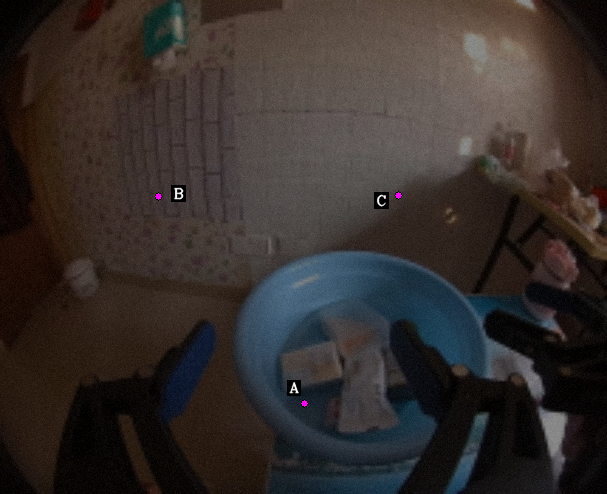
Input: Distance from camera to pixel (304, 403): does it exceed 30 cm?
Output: Nope.
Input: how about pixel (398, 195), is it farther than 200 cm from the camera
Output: Nope.
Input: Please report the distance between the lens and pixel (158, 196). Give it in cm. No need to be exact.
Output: 85 cm.
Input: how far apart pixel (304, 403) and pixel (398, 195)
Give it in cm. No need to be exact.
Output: 75 cm.
